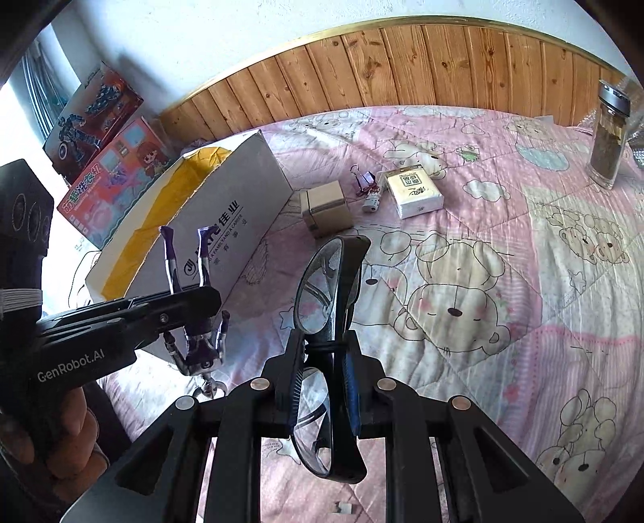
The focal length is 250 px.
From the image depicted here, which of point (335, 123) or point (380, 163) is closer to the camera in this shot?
point (380, 163)

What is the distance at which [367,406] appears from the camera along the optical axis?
0.225 ft

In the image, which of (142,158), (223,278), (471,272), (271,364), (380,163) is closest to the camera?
(271,364)

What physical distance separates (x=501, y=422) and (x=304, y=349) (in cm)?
17.6

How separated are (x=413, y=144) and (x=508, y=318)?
12.81 inches

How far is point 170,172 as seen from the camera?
37.0 cm

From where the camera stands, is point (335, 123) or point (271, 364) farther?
point (335, 123)

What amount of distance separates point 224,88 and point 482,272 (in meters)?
0.76

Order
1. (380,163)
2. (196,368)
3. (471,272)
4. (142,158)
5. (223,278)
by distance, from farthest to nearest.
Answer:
(142,158) → (380,163) → (223,278) → (471,272) → (196,368)

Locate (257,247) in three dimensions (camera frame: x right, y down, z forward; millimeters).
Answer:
(-87, -35, 325)

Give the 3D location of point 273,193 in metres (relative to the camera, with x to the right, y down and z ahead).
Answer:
(-0.069, -0.112, 0.330)

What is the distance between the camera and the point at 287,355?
9.4 centimetres

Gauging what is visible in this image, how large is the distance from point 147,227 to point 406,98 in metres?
0.62

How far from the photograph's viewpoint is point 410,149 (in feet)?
1.17

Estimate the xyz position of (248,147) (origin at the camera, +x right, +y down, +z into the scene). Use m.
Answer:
(-0.092, -0.157, 0.270)

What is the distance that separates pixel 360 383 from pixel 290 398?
2.4cm

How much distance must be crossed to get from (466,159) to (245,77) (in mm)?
581

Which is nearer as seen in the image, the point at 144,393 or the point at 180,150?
the point at 144,393

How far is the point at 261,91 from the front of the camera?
519mm

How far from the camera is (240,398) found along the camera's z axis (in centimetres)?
6.8

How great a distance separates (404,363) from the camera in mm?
191

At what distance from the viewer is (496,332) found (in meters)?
0.17

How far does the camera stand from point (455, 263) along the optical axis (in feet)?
0.73
